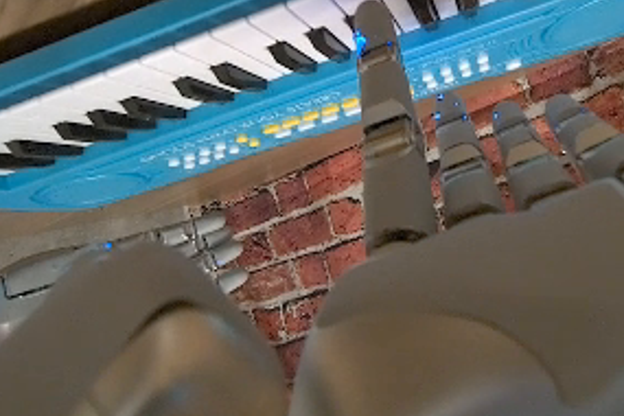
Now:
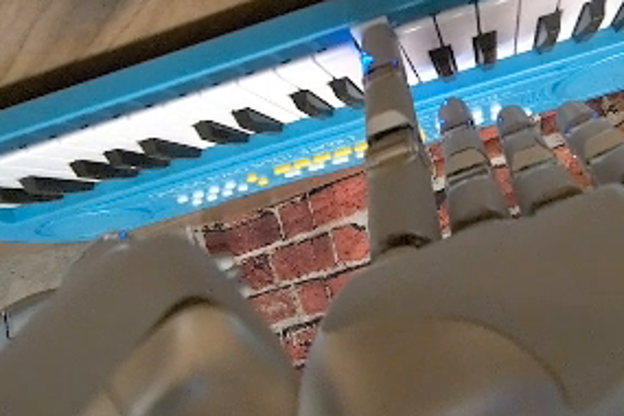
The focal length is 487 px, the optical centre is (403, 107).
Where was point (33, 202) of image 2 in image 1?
[24, 167]
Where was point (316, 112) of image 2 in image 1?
[297, 66]
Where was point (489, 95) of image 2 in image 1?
[474, 44]
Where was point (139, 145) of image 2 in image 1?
[120, 105]
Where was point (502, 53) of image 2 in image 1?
out of view
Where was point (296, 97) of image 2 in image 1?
[274, 49]
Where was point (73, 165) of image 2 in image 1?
[57, 127]
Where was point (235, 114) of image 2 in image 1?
[214, 70]
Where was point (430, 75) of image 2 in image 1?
[411, 24]
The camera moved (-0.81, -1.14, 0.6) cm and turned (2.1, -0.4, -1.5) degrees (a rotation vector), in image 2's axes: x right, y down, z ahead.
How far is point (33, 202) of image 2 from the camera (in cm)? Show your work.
Match in image 1: (24, 167)
Lens distortion: small, but non-square pixels can throw off triangulation
Estimated depth ≈ 26.2 cm
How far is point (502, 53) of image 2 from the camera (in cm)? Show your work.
Match in image 1: out of view, so can't triangulate
Estimated depth ≈ 23.0 cm
